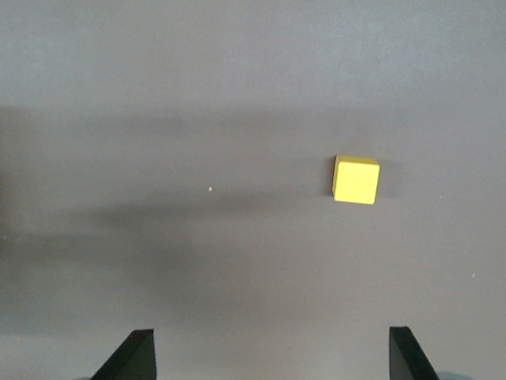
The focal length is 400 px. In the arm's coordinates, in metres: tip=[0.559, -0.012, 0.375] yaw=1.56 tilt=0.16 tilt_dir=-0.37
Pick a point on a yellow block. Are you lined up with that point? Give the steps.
Yellow block: pixel (356, 173)
Where the gripper would land: (303, 161)
Error right in the image: about 0.065 m
Error up in the image: about -0.006 m
Image right, in the arm's axes = (cos(yaw), sin(yaw)) = (cos(1.56), sin(1.56)) = (0.011, 1.000)
Image up, in the arm's axes = (-sin(yaw), cos(yaw)) = (-1.000, 0.011)
Move = error right * image right + error up * image up = 0.065 * (0.011, 1.000) + (-0.006) * (-1.000, 0.011) = (0.007, 0.065) m
New position = tip + move = (0.559, -0.012) + (0.007, 0.065) = (0.566, 0.053) m
Length of the move = sqrt(0.007^2 + 0.065^2) = 0.065 m
Lined up (within 0.02 m)? 0.065 >= 0.02, so no
